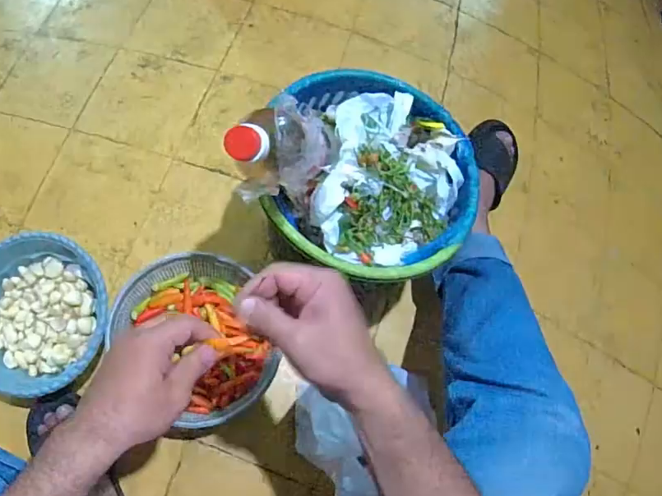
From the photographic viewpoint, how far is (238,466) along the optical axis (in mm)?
687

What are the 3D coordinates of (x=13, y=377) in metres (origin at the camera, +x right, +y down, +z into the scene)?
(-0.436, 0.173, 0.584)

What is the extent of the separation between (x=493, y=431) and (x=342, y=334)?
218 mm

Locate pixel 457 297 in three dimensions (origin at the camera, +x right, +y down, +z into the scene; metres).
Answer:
(0.167, 0.057, 0.643)

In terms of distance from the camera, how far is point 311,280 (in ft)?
1.227

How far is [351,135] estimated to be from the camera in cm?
58.6

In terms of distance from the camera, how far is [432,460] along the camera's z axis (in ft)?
1.157

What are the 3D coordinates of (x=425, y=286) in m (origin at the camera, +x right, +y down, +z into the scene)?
(0.156, 0.057, 0.819)

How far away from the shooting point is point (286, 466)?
0.699 metres

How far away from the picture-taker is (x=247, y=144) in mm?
418

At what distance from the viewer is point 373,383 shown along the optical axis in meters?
0.359

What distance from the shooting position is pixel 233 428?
2.293ft

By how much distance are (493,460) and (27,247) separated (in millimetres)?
665

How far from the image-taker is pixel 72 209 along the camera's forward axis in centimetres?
76.9
